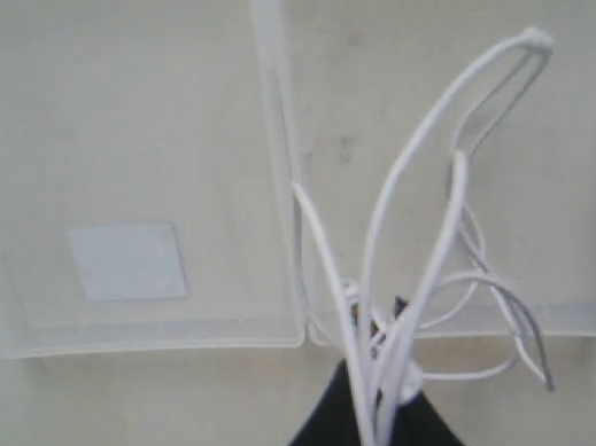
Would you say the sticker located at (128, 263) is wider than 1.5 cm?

yes

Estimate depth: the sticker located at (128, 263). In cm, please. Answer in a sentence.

It's roughly 17.2 cm from the lens.

